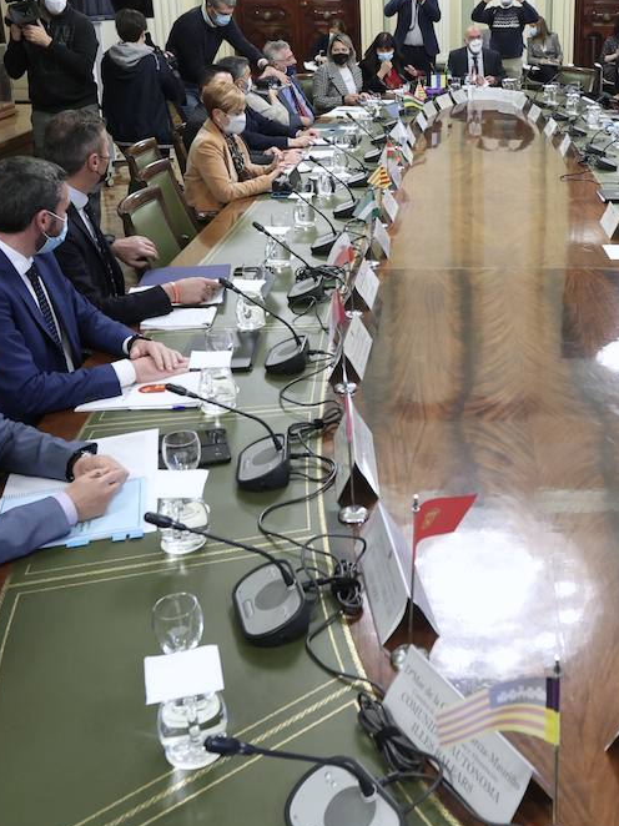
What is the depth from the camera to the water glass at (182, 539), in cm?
182.0
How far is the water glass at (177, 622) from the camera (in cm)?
142.1
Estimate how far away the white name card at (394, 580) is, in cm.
153.2
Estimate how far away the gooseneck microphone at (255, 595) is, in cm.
156.5
